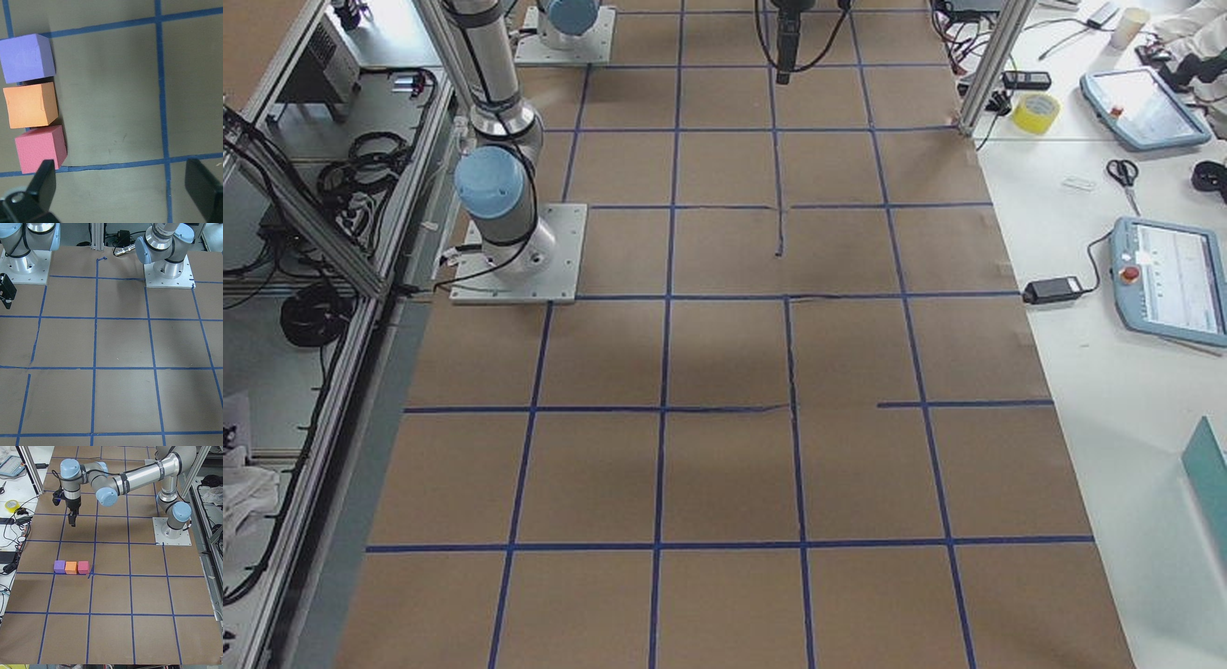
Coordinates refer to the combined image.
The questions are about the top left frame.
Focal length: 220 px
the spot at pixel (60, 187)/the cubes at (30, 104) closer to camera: the cubes at (30, 104)
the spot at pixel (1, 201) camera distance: 3.9 in
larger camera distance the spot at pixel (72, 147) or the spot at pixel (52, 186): the spot at pixel (72, 147)
